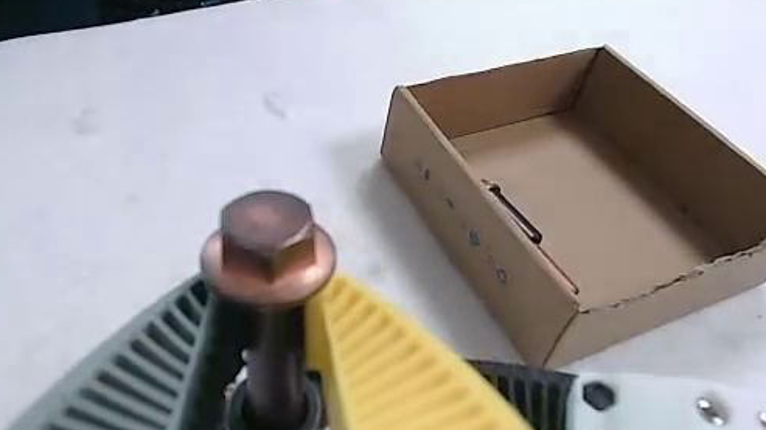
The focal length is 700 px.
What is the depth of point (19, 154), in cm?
39.4
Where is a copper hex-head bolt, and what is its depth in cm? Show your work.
Pixel: (269, 256)
Edges: (268, 191), (268, 306)
Size in the image = 306 − 191 = 115 px
Real size ≈ 1.8 cm
Depth = focal length × real size ÷ size in the image = 700 × 1.8 ÷ 115 = 11.0 cm
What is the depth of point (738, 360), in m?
0.336
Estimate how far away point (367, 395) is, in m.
0.089
